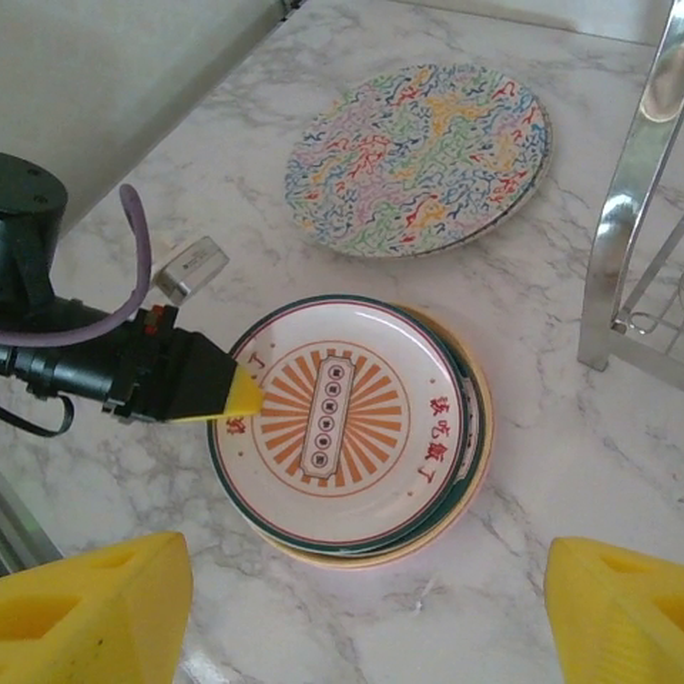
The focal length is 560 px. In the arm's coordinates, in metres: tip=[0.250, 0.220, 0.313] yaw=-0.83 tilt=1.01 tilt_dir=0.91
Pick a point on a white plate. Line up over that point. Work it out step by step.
White plate: at (346, 456)
Going straight down, the gripper lands at: (497, 658)
Offset right in the picture: about -0.086 m
Offset up in the picture: about 0.122 m
Picture right, in the arm's axes = (cos(yaw), sin(yaw)) = (cos(-0.83), sin(-0.83)) = (0.675, -0.738)
Picture up, in the arm's axes = (-sin(yaw), cos(yaw)) = (0.738, 0.675)
Move = offset right * picture right + offset up * picture up = -0.086 * (0.675, -0.738) + 0.122 * (0.738, 0.675) = (0.032, 0.146) m
Goal = tip + move = (0.250, 0.220) + (0.032, 0.146) = (0.282, 0.366) m
Length of the move = sqrt(0.032^2 + 0.146^2) = 0.149 m
Lined up already (within 0.02 m)? 0.149 >= 0.02, so no
